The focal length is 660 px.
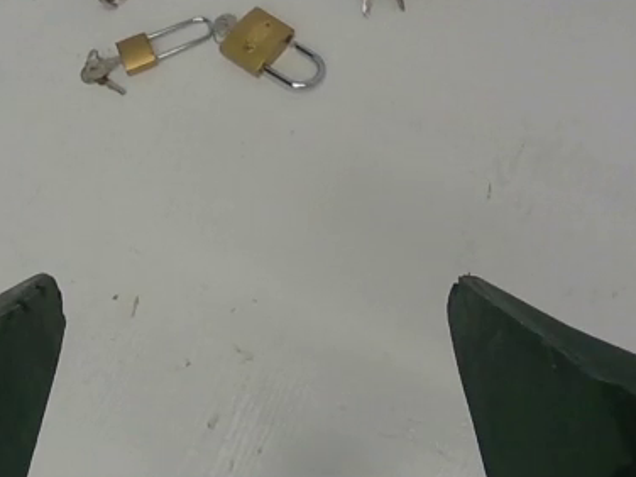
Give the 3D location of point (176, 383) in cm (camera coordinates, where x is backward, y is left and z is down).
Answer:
(-44.5, 9.6, 9.8)

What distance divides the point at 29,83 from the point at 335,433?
0.366 m

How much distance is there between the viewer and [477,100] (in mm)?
501

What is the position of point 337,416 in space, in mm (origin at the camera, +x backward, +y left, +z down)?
(-436, -12, 116)

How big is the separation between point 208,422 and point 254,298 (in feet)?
0.288

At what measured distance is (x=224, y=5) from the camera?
1.759 ft

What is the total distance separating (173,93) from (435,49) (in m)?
0.209

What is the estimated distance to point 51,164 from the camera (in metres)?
0.497

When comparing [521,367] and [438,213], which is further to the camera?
[438,213]

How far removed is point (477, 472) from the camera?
42.3 centimetres

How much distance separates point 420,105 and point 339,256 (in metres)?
0.133

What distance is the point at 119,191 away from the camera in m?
0.488

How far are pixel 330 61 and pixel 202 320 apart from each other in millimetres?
224

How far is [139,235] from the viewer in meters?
0.477

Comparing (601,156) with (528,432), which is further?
(601,156)

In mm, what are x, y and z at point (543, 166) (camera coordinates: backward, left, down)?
(-484, -161, -52)

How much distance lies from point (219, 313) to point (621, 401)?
39.1cm

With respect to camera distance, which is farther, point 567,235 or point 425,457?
point 567,235

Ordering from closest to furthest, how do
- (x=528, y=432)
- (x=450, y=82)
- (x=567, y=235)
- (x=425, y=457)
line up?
(x=528, y=432) → (x=425, y=457) → (x=567, y=235) → (x=450, y=82)

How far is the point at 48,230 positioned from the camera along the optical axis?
1.578ft

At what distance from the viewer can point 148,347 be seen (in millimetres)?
453

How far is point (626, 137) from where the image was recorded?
48.8 cm

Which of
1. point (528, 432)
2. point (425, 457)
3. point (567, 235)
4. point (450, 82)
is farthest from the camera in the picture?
point (450, 82)
